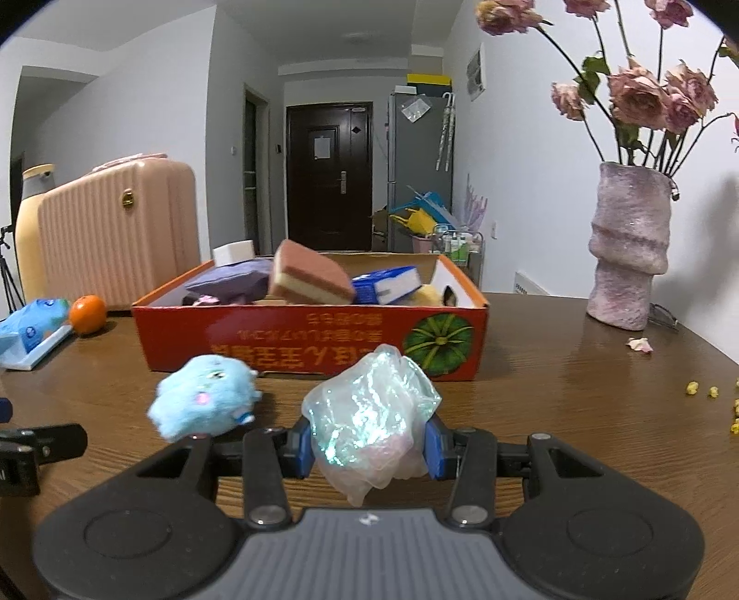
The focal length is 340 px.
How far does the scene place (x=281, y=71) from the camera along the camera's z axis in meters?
3.478

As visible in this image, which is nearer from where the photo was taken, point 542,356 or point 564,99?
point 542,356

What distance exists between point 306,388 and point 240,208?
338.9 centimetres

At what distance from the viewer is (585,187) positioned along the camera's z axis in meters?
0.810

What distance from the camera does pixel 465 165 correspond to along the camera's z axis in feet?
7.348

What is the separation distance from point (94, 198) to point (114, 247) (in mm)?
91

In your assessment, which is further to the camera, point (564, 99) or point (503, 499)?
point (564, 99)

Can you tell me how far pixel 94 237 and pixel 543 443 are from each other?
59.3 centimetres

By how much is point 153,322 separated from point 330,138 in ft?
15.425

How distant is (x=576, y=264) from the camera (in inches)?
35.85

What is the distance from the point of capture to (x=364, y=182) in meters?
4.400

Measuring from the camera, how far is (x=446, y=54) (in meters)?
2.476

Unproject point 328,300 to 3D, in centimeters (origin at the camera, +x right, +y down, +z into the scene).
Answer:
(-3.7, -2.9, 29.9)

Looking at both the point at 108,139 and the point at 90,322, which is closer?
the point at 90,322

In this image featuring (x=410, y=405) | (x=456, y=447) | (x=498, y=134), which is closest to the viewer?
(x=456, y=447)

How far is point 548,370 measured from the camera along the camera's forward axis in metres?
0.315

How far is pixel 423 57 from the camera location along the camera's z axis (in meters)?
2.739

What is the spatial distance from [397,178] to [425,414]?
296.3cm

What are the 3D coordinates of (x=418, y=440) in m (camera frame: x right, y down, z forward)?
(0.017, 0.038, 0.118)

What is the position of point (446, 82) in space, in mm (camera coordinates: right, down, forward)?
(680, -2252, 2427)

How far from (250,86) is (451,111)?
2.123m

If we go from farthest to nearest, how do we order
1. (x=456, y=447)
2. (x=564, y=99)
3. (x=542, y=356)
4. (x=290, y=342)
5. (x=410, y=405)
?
(x=564, y=99) → (x=542, y=356) → (x=290, y=342) → (x=410, y=405) → (x=456, y=447)

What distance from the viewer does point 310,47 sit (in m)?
2.954
